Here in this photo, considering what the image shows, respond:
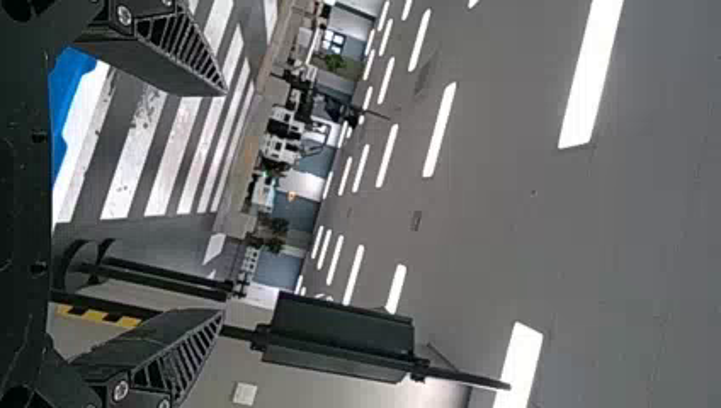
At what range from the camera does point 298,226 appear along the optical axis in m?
12.253

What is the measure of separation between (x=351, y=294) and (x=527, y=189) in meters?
4.317

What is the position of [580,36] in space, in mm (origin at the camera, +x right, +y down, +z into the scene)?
(1502, -1135, 2498)

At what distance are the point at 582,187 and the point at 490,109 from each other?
1.536 metres

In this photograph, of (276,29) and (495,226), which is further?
(276,29)

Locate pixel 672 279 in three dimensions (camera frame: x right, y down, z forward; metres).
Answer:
(1.294, 0.324, 1.517)

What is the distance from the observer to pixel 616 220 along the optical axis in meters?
1.844

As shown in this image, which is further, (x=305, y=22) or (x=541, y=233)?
(x=305, y=22)

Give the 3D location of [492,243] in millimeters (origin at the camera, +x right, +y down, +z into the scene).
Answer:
(1001, 322, 2813)

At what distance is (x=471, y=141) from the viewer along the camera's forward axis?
3.606 m

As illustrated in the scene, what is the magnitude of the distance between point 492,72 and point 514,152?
1.148 m

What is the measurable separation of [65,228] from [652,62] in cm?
318.6

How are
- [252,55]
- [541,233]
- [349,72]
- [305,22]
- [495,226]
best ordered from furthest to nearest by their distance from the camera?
[349,72] → [305,22] → [252,55] → [495,226] → [541,233]

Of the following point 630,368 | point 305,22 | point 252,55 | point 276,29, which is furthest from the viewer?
point 305,22

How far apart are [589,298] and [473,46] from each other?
3.298 metres

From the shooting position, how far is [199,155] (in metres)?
4.055

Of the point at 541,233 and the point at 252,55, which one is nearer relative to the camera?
the point at 541,233

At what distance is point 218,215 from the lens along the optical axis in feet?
20.428

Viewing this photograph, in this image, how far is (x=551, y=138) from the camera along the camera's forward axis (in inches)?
98.25

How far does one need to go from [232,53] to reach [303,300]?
131.65 inches

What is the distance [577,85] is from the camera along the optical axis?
2.392 metres

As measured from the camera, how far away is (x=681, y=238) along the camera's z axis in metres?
1.532

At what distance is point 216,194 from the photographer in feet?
18.240
